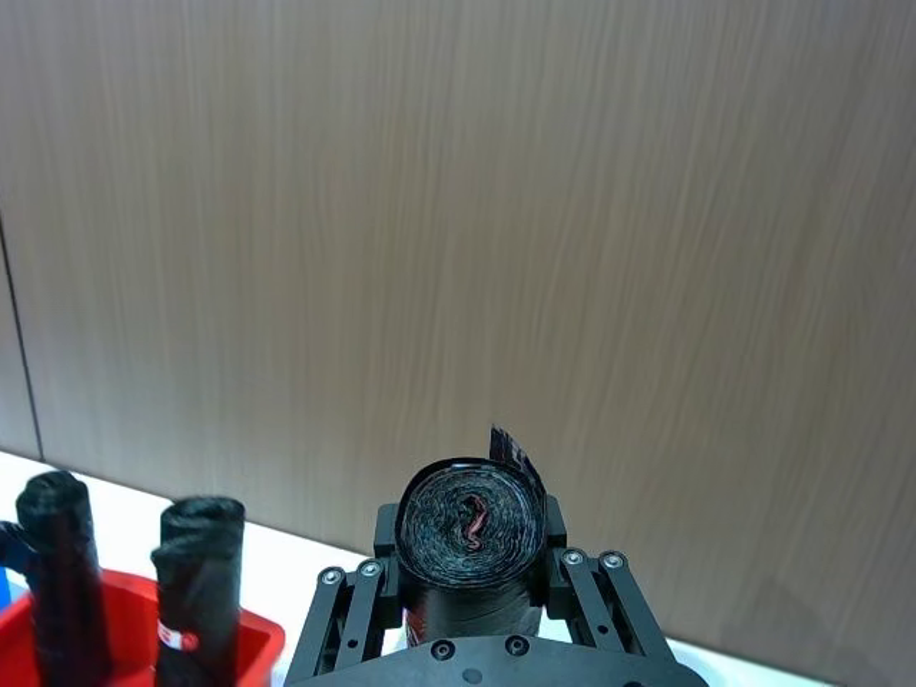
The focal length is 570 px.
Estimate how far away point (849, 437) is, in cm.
38.5
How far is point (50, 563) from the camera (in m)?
0.337
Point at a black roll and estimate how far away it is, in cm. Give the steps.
Location: (198, 557)
Opposite edges: (159, 589), (237, 593)
Size in the image = sqrt((237 - 159)^2 + (593 - 589)^2) = 78 px
True size: about 4.3 cm
Distance = focal length * true size / size in the image = 570 * 4.3 / 78 = 31.4 cm
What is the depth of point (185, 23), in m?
0.423
